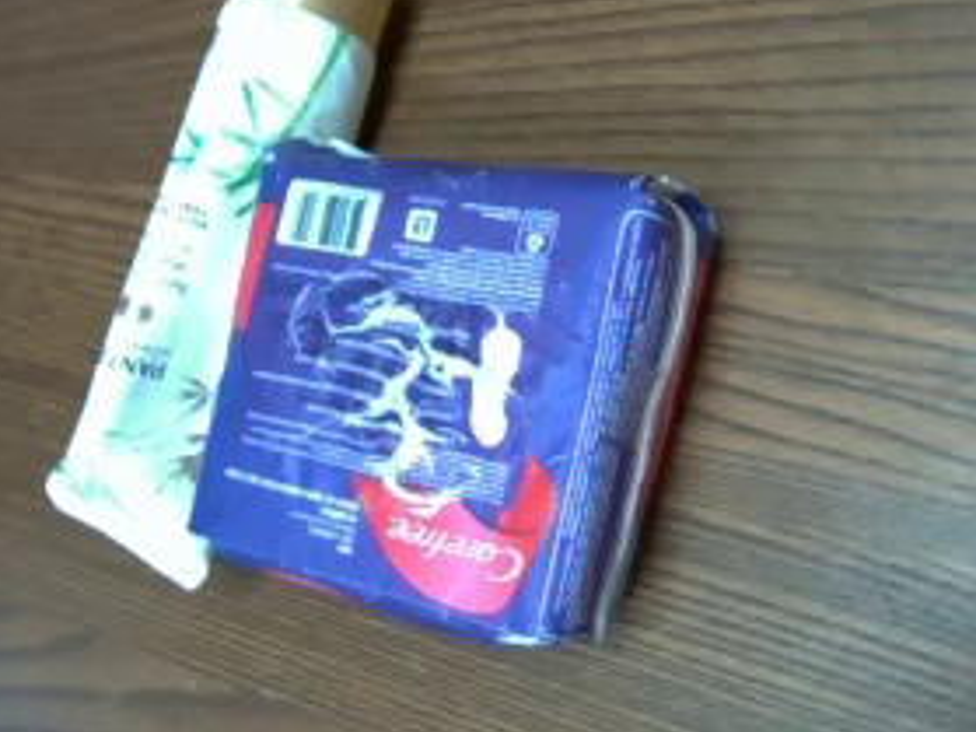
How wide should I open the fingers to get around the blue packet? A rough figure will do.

Roughly 125 millimetres

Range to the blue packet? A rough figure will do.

Roughly 292 millimetres

